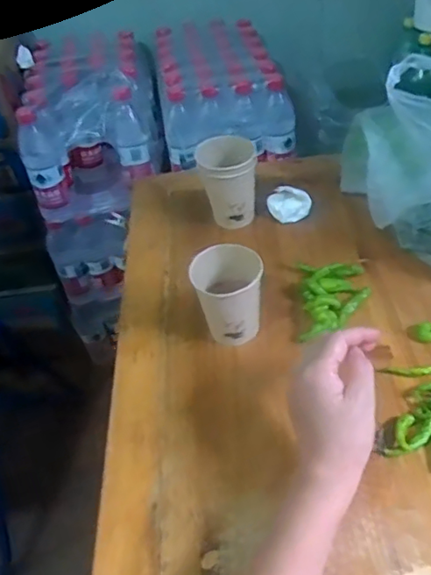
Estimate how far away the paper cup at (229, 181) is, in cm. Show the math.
Endpoints: (220, 135), (238, 228)
Actual span ≈ 12.1 cm
Apparent span = √((238 - 220)² + (228 - 135)²) = 95 px
Focal length ≈ 560 px
Distance = focal length · actual span / apparent span = 560 · 12.1 / 95 = 71.3 cm
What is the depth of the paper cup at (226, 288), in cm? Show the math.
Endpoints: (226, 243), (226, 345)
Actual span ≈ 10.6 cm
Apparent span = 345 - 243 = 102 px
Distance = focal length · actual span / apparent span = 560 · 10.6 / 102 = 58.2 cm
